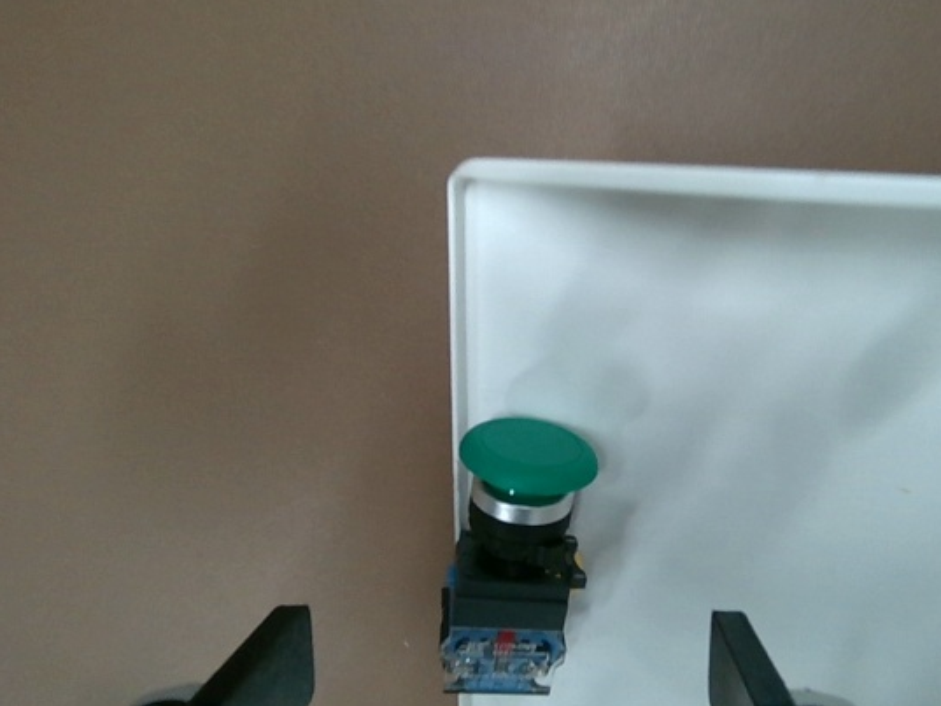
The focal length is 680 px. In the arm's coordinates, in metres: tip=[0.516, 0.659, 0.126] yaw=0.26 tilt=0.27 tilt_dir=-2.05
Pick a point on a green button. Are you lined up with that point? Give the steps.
Green button: at (516, 547)
Where the gripper would land: (536, 574)
Error right in the picture ≈ -0.005 m
Error up in the picture ≈ 0.010 m
Picture right, in the arm's axes = (cos(yaw), sin(yaw)) = (cos(0.26), sin(0.26)) = (0.966, 0.257)
Picture up, in the arm's axes = (-sin(yaw), cos(yaw)) = (-0.257, 0.966)
Move = error right × picture right + error up × picture up = -0.005 × (0.966, 0.257) + 0.010 × (-0.257, 0.966) = (-0.007, 0.008) m
Target = tip + move = (0.516, 0.659) + (-0.007, 0.008) = (0.509, 0.667) m
Distance to move = √((-0.007)² + 0.008²) = 0.011 m
Lined up (within 0.02 m)? 0.011 < 0.02, so yes
